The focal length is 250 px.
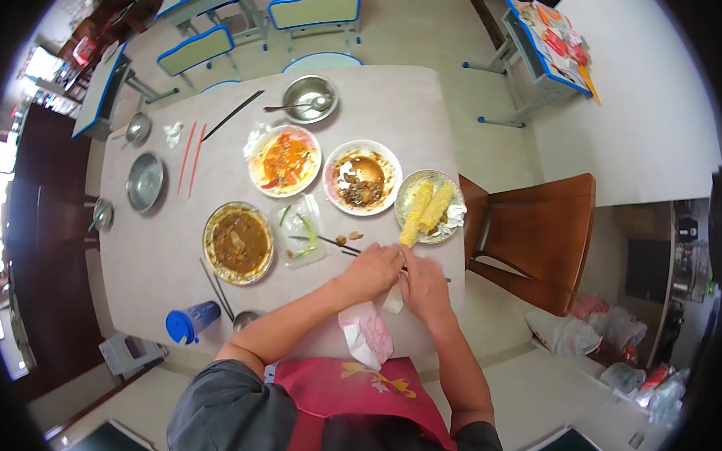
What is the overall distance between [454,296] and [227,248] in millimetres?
628

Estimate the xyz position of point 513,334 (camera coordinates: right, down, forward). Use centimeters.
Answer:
(111.4, 78.7, 140.5)

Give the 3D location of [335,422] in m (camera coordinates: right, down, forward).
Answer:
(-0.028, 0.223, 0.211)

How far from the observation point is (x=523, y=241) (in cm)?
72.0

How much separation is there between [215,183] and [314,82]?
40.6cm

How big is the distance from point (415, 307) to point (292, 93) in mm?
599

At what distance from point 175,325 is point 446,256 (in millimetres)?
709

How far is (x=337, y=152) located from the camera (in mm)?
601

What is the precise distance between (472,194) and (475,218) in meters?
0.112

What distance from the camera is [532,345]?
133.4 cm

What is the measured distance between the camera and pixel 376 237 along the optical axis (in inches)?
24.48

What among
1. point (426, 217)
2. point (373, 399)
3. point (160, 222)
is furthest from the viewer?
point (160, 222)

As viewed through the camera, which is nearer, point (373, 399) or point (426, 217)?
point (373, 399)

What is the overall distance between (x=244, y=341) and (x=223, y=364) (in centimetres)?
8.8

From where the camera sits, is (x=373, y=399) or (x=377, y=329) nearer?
(x=373, y=399)

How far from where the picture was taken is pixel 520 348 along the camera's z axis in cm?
140.2

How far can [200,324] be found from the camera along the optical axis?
18.90 inches

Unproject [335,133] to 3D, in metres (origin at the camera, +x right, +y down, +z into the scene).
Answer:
(-0.068, -0.242, 0.615)

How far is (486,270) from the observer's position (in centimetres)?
83.4

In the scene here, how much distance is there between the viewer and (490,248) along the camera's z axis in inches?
33.64

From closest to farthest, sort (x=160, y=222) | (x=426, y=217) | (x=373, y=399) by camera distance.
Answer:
(x=373, y=399)
(x=426, y=217)
(x=160, y=222)

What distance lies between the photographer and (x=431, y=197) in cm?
58.9

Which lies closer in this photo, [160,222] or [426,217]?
[426,217]
